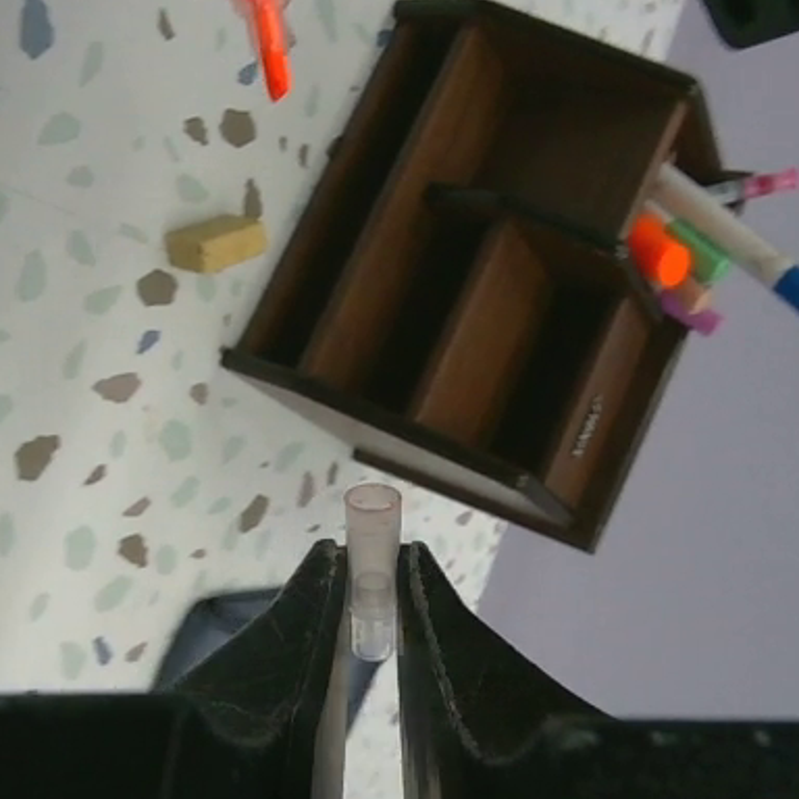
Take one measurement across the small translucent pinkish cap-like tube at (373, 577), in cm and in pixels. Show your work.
Actual size ≈ 3.1 cm
Edges: (373, 483), (373, 660)
Apparent size = 660 − 483 = 177 px
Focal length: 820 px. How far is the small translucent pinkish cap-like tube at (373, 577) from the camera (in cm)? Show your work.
Depth = focal length × actual size / apparent size = 820 × 3.1 / 177 = 14.4 cm
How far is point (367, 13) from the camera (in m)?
0.356
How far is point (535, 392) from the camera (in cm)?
36.9
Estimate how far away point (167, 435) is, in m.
0.342
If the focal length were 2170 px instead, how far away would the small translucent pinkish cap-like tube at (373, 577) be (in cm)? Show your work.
Depth = focal length × actual size / apparent size = 2170 × 3.1 / 177 = 38.0 cm
